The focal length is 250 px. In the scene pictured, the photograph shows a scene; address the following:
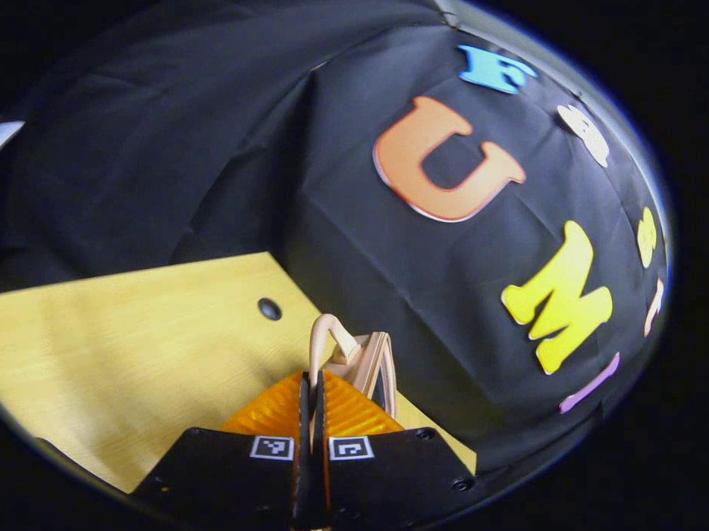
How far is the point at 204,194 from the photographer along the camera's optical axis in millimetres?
423

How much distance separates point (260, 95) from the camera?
33.3cm

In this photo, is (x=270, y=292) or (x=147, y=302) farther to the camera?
(x=270, y=292)

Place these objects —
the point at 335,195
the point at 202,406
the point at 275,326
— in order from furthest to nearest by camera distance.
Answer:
the point at 335,195 > the point at 275,326 > the point at 202,406

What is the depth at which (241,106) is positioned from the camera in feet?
1.083

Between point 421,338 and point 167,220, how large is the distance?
62.0 cm

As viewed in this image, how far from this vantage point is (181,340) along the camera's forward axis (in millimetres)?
208

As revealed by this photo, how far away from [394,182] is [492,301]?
32.0cm

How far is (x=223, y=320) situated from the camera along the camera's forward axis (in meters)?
0.281

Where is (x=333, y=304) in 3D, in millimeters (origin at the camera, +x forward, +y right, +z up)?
(493, -43, -92)

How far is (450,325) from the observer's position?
43.8 centimetres

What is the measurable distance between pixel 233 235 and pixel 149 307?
35.0 centimetres

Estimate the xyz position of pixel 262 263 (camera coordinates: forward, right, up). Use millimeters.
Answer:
(468, -188, 6)

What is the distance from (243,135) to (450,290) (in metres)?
0.539

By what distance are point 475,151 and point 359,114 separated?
0.248m

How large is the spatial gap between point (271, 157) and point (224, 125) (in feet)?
0.444

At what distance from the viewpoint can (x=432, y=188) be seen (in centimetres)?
41.4

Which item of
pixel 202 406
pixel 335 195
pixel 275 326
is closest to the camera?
pixel 202 406

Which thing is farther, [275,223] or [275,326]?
[275,223]

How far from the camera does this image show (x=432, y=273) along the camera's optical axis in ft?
1.430

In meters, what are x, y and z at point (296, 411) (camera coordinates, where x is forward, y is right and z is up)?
(0.085, -0.023, -0.073)

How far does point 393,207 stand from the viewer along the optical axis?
0.433 meters
